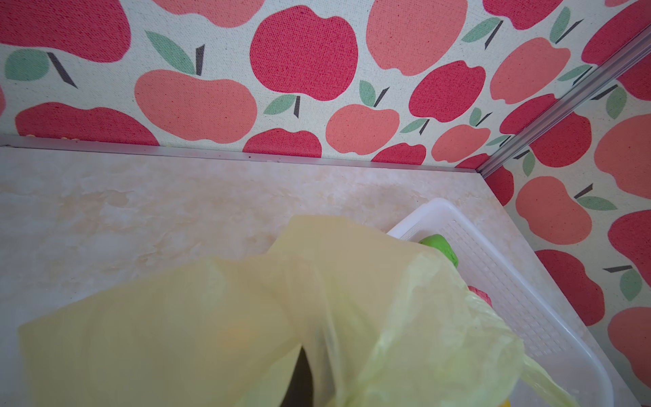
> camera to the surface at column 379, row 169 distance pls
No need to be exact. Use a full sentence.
The surface at column 379, row 169 sits 59 centimeters from the camera.
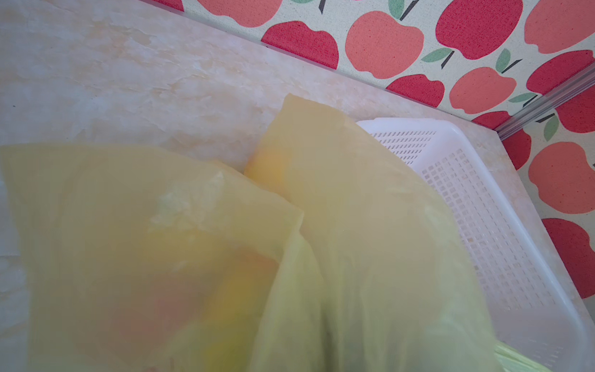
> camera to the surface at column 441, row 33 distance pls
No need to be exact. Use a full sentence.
The surface at column 441, row 33 sits 51 centimeters from the camera.
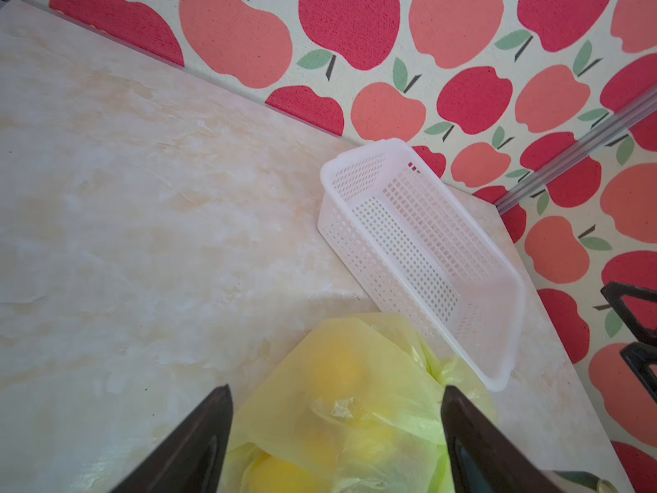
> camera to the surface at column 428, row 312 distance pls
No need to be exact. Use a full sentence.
The surface at column 428, row 312 sits 33 centimeters from the camera.
